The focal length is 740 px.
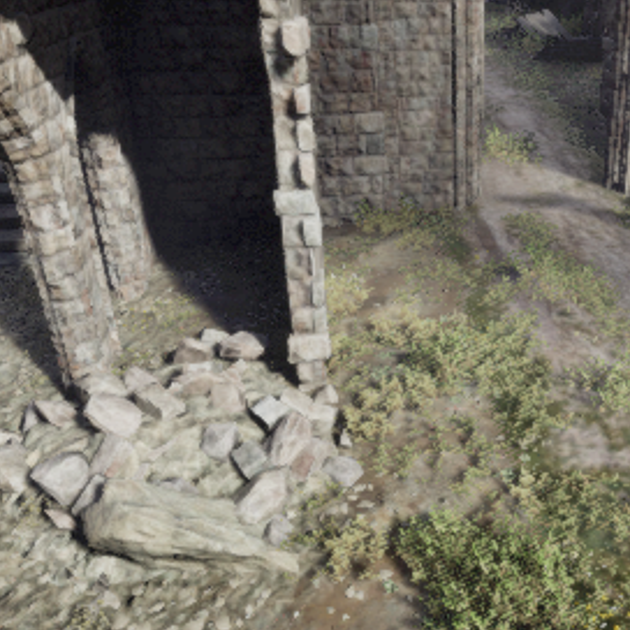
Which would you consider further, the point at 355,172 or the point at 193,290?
the point at 355,172

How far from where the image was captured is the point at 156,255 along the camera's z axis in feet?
50.8

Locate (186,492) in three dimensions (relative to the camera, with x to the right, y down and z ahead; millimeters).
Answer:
(-1371, 2029, 9231)

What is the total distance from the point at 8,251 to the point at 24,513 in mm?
7973

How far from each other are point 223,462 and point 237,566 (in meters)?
1.45

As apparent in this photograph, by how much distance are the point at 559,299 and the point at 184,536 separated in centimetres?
725

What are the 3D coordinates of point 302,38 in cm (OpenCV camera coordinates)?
(-10, -347, 939)

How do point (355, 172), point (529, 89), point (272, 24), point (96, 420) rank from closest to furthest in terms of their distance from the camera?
point (272, 24) < point (96, 420) < point (355, 172) < point (529, 89)

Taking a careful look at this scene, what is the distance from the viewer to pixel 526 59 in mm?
25529

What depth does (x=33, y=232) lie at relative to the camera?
1058 cm

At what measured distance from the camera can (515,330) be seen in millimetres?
11718

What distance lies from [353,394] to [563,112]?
1333 centimetres

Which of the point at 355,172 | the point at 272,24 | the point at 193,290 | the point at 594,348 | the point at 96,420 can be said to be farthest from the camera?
the point at 355,172

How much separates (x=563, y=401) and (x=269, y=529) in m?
4.31

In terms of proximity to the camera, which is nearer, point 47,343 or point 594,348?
point 594,348

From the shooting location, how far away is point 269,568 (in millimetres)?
8510

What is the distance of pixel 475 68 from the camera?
14.6 metres

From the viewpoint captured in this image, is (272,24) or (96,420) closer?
(272,24)

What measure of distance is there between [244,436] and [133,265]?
5140 mm

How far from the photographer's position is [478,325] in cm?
1205

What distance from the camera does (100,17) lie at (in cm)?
1299

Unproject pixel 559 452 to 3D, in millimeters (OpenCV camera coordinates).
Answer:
(3211, 1811, 9337)

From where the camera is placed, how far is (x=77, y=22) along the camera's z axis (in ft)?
38.9
